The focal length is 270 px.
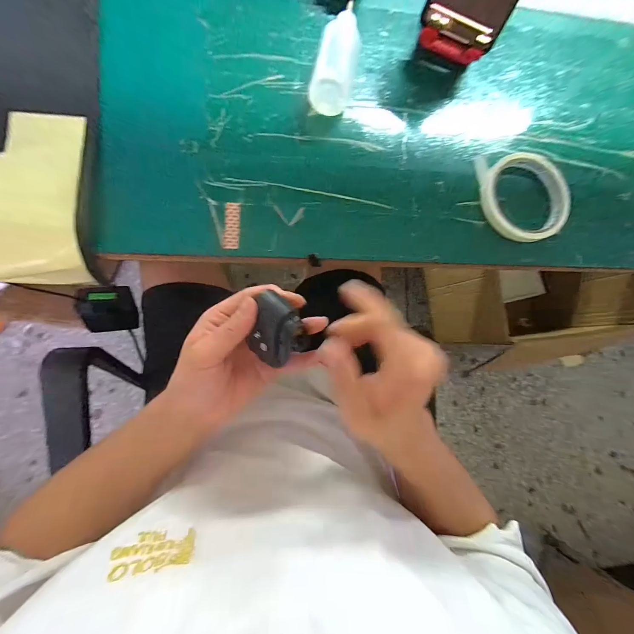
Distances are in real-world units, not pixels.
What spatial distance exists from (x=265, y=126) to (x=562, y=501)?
1637mm

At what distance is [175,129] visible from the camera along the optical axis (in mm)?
253

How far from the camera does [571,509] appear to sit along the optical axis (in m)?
1.067

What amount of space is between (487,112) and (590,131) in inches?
5.12

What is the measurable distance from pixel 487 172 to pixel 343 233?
16.5cm

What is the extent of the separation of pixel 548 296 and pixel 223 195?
1253 mm

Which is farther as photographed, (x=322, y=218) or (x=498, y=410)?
(x=498, y=410)

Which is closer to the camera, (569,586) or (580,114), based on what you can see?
(580,114)

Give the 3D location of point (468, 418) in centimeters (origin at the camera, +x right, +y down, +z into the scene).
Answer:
(57.8, 38.8, 104.3)

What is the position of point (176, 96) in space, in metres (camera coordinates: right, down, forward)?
(-0.132, -0.207, 0.257)

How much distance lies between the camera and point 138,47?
255 millimetres

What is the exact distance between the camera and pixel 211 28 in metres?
0.268

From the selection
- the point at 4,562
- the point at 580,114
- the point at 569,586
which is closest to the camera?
the point at 4,562

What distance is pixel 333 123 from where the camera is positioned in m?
0.276

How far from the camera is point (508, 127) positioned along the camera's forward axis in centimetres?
29.6

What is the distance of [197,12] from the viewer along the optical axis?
267mm

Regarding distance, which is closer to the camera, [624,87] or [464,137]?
[464,137]

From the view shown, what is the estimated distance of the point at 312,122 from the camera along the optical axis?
27.4cm

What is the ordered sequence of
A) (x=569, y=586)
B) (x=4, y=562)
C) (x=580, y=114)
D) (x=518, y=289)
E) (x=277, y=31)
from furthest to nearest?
(x=518, y=289) > (x=569, y=586) > (x=580, y=114) > (x=277, y=31) > (x=4, y=562)

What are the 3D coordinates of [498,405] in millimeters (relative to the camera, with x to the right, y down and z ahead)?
(716, 349, 1074)

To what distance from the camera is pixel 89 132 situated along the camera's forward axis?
243 millimetres

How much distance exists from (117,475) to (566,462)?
1506 mm

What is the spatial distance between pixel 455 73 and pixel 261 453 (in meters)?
0.459
